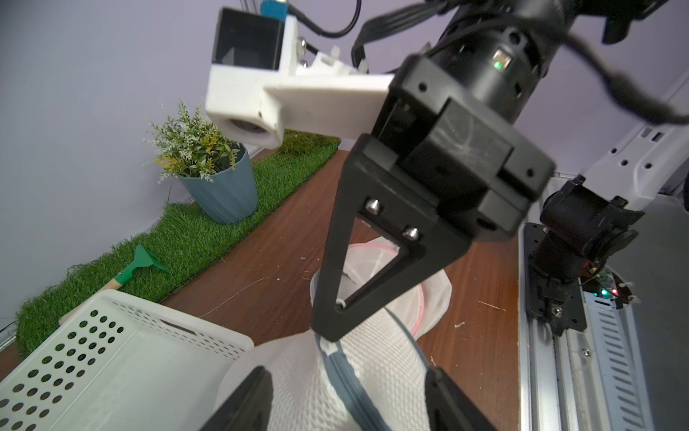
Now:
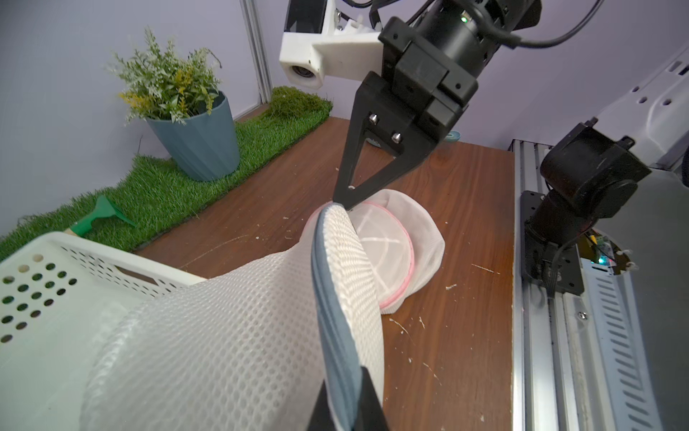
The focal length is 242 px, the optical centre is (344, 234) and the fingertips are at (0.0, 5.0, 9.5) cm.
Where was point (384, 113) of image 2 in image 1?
[394, 200]
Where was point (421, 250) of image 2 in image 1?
[430, 293]
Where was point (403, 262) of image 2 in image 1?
[413, 306]
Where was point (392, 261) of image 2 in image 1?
[403, 307]
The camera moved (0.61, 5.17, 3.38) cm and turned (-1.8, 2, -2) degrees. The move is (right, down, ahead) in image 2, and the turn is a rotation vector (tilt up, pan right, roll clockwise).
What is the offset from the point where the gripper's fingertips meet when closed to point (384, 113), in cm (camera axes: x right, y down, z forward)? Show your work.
In image 1: (394, 200)
Lens distortion: small
With the camera's turn undone = (394, 200) rotated by (1.8, -2, 2) degrees = (387, 194)
Disparity in y = 194 - 113 = 81 px
Pixels from centre = 194 - 234 = -40 px
Depth = (focal length * move down - pixels from centre * move ahead) / disparity = (242 * 5.17 - (-40) * 3.38) / 81 = (1251.14 - (-135.2)) / 81 = 1386.34 / 81 = 17.1 cm
Right of the camera ~ 2.8 cm
Down from the camera ~ -8.0 cm
Offset = (right, down, depth) - fingertips = (2.8, -8.0, 17.1) - (0.0, 5.0, 9.5) = (2.8, -13.0, 7.6) cm
Between the fingers? no
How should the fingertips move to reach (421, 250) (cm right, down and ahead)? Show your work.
In image 1: (430, 293)
Lens distortion: small, but non-square pixels can throw off triangulation
Depth ~ 31.7 cm
Right of the camera = (x - centre x) * depth / focal length = (421 - 344) * 31.7 / 242 = 10.1 cm
Down from the camera = (y - centre y) * depth / focal length = (250 - 234) * 31.7 / 242 = 2.1 cm
Offset = (right, down, depth) - fingertips = (10.1, 2.1, 31.7) - (0.0, 5.0, 9.5) = (10.1, -2.9, 22.2) cm
Between the fingers? no
